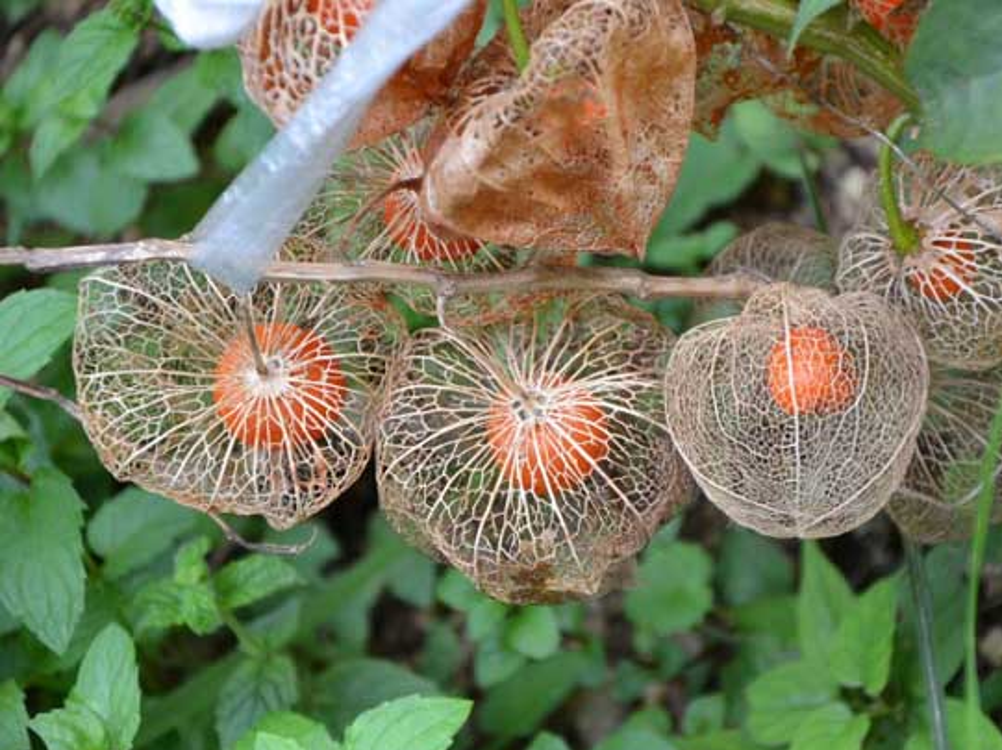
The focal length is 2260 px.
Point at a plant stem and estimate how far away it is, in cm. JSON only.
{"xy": [891, 197], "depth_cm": 29.9}
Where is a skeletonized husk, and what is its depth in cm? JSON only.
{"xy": [178, 384], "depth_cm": 31.8}
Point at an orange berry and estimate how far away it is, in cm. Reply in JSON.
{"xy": [282, 387], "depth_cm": 30.6}
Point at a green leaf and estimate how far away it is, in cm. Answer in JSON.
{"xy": [97, 706], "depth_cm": 33.3}
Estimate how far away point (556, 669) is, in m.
0.427
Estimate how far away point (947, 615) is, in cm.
38.1
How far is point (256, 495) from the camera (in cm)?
30.7
